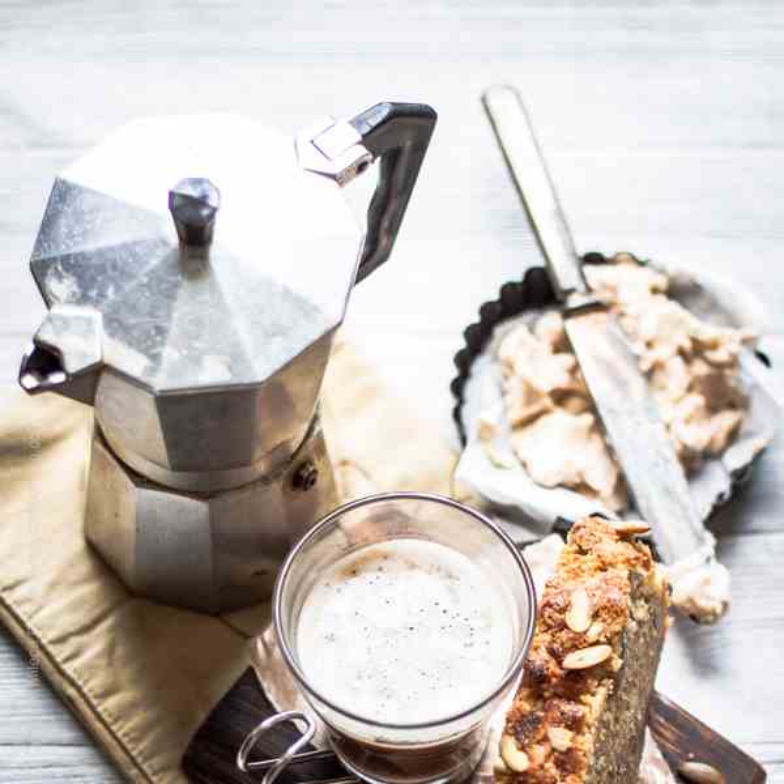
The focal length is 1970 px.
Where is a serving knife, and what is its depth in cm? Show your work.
Position in the image: (612, 371)
Edges: (494, 89), (714, 618)
Apparent size = sqrt((714 - 494)^2 + (618 - 89)^2) = 573 px
Physical size ≈ 22.8 cm
Depth = focal length * physical size / apparent size = 1970 * 22.8 / 573 = 78.4 cm
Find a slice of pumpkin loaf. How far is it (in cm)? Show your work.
Position in the image: (589, 664)
Edges: (561, 782), (623, 523)
Apparent size = sqrt((623 - 561)^2 + (782 - 523)^2) = 266 px
Physical size ≈ 9.1 cm
Depth = focal length * physical size / apparent size = 1970 * 9.1 / 266 = 67.4 cm
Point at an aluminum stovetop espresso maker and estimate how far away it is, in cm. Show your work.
Position in the image: (212, 331)
Edges: (153, 597), (255, 123)
Apparent size = sqrt((255 - 153)^2 + (597 - 123)^2) = 485 px
Physical size ≈ 15.8 cm
Depth = focal length * physical size / apparent size = 1970 * 15.8 / 485 = 64.2 cm
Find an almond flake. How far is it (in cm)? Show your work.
Position in the image: (699, 772)
Edges: (678, 767), (724, 779)
Apparent size = sqrt((724 - 678)^2 + (779 - 767)^2) = 48 px
Physical size ≈ 1.7 cm
Depth = focal length * physical size / apparent size = 1970 * 1.7 / 48 = 69.8 cm
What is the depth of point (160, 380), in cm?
62.0
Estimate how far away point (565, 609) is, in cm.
67.7
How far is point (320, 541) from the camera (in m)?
0.690
